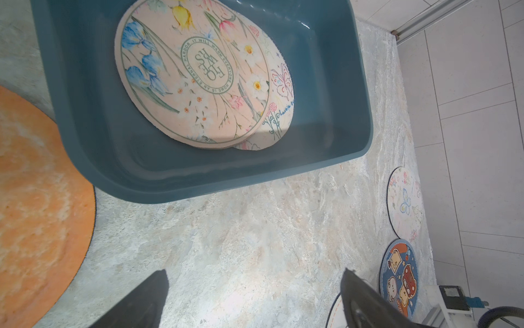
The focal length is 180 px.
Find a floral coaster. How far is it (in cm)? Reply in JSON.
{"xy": [198, 74], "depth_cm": 20.5}
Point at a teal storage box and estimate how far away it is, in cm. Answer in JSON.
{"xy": [364, 85], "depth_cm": 27.1}
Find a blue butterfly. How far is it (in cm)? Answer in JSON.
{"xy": [403, 204], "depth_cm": 44.9}
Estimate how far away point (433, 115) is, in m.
0.506
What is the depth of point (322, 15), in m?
0.293
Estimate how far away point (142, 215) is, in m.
0.182
